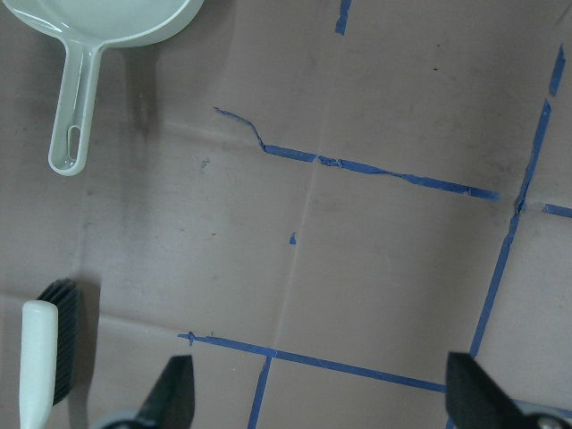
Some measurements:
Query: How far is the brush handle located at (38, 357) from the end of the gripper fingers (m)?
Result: The brush handle located at (38, 357) is located 0.425 metres from the end effector's fingertips.
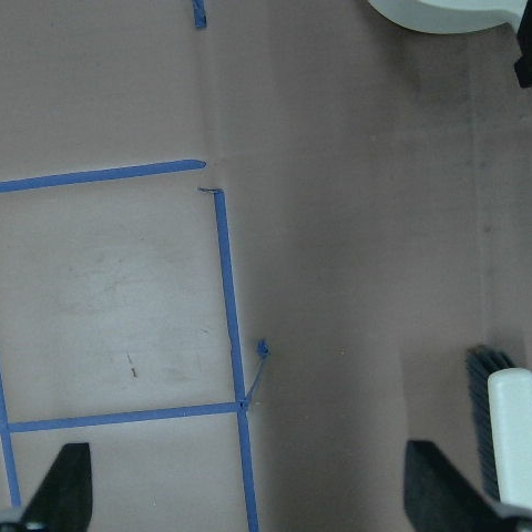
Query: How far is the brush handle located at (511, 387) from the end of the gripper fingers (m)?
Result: The brush handle located at (511, 387) is located 0.371 metres from the end effector's fingertips.
